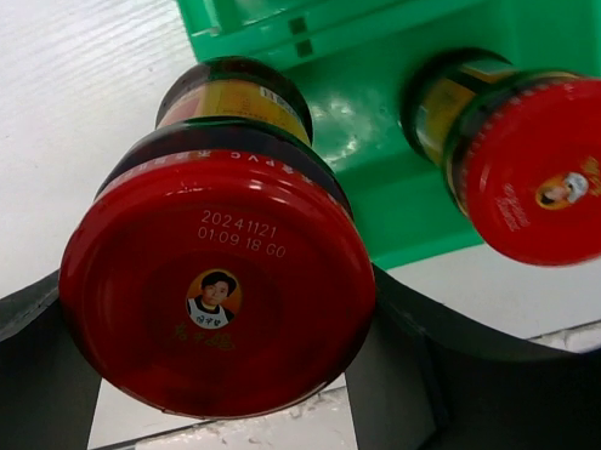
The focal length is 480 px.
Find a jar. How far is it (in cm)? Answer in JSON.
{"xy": [533, 149], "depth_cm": 15.0}
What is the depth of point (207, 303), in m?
0.095
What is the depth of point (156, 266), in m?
0.091
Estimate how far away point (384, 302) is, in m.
0.096
